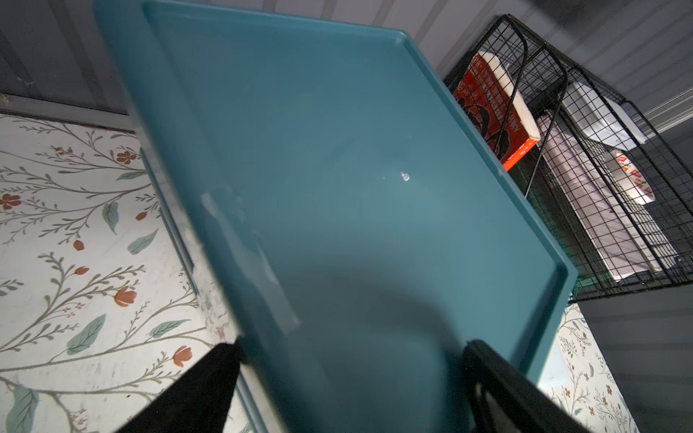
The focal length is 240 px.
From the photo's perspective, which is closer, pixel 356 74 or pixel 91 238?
pixel 356 74

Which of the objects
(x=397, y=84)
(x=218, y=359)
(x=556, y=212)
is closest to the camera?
(x=218, y=359)

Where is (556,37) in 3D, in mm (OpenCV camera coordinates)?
(281, -223, 323)

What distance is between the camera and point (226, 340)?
0.09 metres

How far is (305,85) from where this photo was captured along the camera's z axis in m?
0.12

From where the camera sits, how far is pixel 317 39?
14.7 cm

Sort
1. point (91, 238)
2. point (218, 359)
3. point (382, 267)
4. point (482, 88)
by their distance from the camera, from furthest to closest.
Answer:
point (482, 88) > point (91, 238) > point (382, 267) > point (218, 359)

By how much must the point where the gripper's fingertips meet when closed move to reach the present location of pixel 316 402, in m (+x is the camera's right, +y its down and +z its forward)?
(-0.008, -0.003, -0.029)

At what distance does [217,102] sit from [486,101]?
317 millimetres

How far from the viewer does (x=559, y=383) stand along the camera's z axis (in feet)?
1.40

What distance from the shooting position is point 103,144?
26.7 cm

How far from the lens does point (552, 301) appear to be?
0.438 feet

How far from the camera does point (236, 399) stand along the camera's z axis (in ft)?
0.75

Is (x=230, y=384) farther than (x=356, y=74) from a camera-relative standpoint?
No

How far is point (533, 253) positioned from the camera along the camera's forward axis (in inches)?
5.79

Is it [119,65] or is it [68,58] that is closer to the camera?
[119,65]

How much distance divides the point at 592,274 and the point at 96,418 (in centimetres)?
59.2

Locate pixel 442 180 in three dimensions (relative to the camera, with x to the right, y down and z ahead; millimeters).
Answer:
(56, -19, 141)

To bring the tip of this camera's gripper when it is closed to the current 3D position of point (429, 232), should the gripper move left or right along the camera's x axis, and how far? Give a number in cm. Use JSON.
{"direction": "right", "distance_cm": 4.1}

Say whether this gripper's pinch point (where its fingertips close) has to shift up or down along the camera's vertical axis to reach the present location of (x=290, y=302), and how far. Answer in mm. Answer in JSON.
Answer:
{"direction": "up", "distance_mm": 23}

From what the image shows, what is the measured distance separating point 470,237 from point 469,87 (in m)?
0.28

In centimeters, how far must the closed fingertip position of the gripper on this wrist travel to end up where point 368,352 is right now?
1.3

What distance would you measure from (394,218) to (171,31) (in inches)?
4.78

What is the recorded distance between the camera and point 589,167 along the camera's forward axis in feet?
1.18

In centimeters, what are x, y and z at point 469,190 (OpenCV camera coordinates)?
(7.5, -1.4, 14.8)

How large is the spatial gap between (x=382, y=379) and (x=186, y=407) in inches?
2.33

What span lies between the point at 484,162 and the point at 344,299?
0.14m
